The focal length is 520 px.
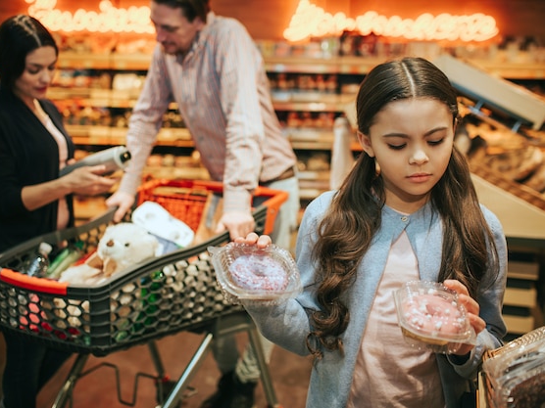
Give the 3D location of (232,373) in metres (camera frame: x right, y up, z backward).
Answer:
(-0.19, -0.83, -2.51)

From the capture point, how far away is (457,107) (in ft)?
3.69

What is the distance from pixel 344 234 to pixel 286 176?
1.15 metres

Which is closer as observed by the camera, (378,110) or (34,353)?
(378,110)

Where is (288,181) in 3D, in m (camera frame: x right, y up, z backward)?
(0.07, 0.10, -2.30)

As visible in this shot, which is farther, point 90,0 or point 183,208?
point 90,0

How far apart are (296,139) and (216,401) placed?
2.84m

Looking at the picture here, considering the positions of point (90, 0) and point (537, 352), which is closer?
point (537, 352)

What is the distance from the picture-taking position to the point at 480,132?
12.2 ft

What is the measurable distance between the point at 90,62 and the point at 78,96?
0.36 metres

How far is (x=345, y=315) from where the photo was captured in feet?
3.85

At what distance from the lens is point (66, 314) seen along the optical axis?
142cm

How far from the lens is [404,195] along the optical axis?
1.19 meters

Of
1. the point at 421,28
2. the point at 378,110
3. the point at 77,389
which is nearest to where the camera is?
the point at 378,110

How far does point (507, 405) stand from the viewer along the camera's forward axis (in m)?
0.83

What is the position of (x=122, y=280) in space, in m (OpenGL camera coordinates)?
(-0.41, -0.21, -1.41)

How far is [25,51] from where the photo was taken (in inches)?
68.9

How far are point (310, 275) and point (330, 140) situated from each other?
362 cm

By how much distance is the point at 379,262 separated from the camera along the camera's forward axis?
1161mm

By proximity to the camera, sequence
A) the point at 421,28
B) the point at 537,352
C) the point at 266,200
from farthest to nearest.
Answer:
the point at 421,28
the point at 266,200
the point at 537,352

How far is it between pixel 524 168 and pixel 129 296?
2036 millimetres

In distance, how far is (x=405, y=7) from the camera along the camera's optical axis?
5.00 metres

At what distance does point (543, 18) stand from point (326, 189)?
253cm
